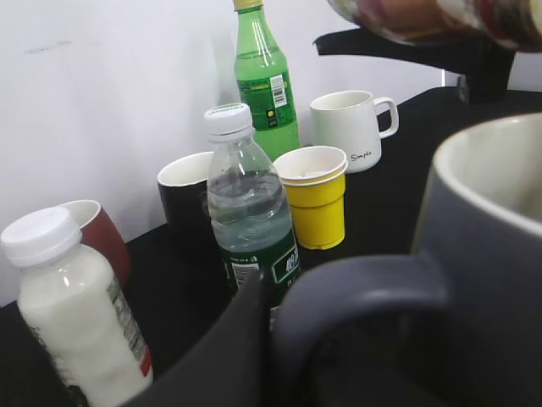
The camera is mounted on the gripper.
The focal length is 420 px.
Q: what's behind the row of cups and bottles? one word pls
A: Wall
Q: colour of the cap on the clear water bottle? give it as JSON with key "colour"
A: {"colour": "white"}
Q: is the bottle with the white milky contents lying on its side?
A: No, it's upright.
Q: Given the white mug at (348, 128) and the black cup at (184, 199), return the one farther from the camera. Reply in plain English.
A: Between the white mug at (348, 128) and the black cup at (184, 199), the one lying at greater depth is the white mug.
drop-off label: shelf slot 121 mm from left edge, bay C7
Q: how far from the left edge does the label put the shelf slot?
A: 121 mm
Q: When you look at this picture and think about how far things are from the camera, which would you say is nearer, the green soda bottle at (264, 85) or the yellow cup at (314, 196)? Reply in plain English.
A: Comparing the green soda bottle at (264, 85) and the yellow cup at (314, 196), the smaller distance from the camera belongs to the yellow cup.
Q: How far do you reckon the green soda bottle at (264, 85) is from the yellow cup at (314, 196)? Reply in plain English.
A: In the real scene, the green soda bottle at (264, 85) and the yellow cup at (314, 196) are separated by 156 millimeters, point to point.
